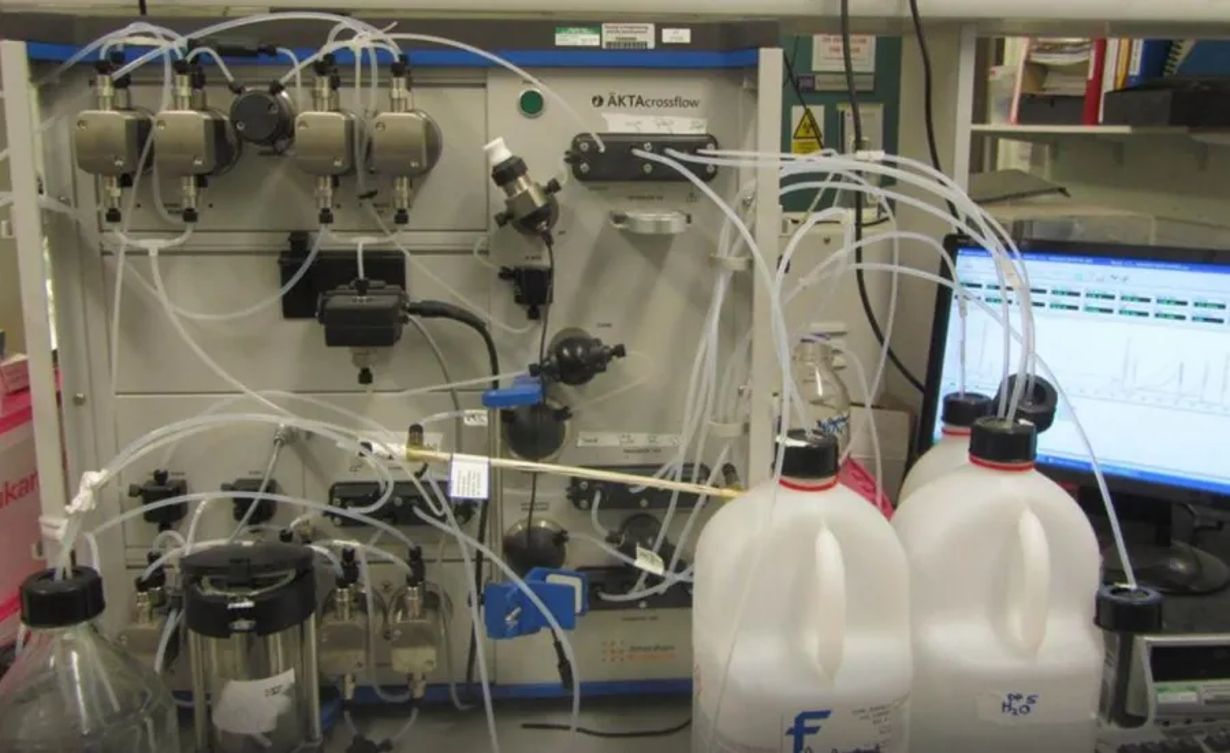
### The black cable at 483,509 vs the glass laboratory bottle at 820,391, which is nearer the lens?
black cable

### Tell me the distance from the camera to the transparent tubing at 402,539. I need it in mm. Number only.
1008

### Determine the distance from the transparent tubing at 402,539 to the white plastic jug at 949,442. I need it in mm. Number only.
361

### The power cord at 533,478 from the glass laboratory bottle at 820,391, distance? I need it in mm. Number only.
319

